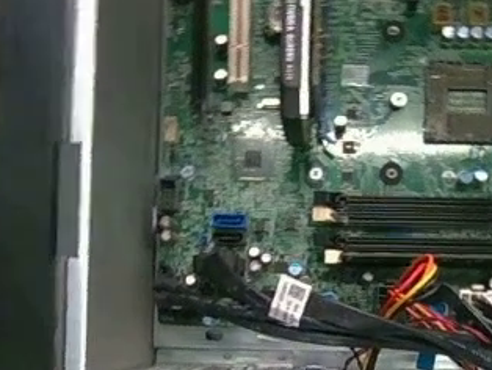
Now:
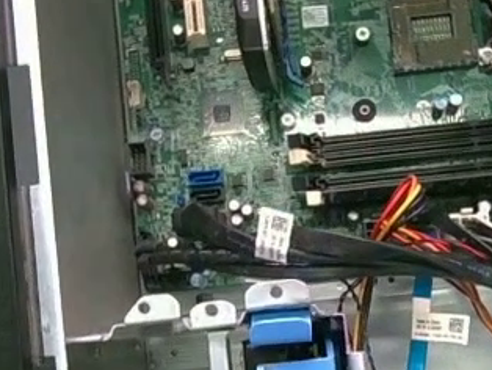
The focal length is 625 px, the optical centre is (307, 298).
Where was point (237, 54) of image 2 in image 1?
[275, 103]
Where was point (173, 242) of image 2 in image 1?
[190, 279]
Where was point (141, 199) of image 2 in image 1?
[165, 235]
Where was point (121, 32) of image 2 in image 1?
[165, 66]
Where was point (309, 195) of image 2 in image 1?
[328, 253]
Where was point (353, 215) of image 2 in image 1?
[368, 276]
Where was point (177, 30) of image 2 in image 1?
[220, 74]
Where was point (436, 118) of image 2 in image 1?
[459, 190]
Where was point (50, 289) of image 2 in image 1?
[77, 357]
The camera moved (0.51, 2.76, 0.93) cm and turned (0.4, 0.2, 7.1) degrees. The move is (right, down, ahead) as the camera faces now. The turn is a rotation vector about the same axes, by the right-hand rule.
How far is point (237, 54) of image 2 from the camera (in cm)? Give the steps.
Same point in image 1: (275, 103)
Lens distortion: small
Corrected for the turn = (275, 103) rotated by (-0.4, -0.2, -7.1) degrees = (249, 113)
Parallax in y = 113 − 54 = 59 px
Pixels from centre = 113 − 298 = -185 px
Depth = (focal length × move down − pixels from centre × move ahead) / parallax = (625 × 2.76 − (-185) × 0.93) / 59 = (1725 − (-172.05)) / 59 = 1897.05 / 59 = 32.2 cm
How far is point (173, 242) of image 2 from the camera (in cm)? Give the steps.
Same point in image 1: (190, 279)
Lens distortion: small
Corrected for the turn = (190, 279) rotated by (-0.4, -0.2, -7.1) degrees = (187, 298)
Parallax in y = 298 − 242 = 56 px
Pixels from centre = 298 − 298 = 0 px
Depth = (focal length × move down − pixels from centre × move ahead) / parallax = (625 × 2.76 − 0 × 0.93) / 56 = (1725 − 0) / 56 = 1725 / 56 = 30.8 cm
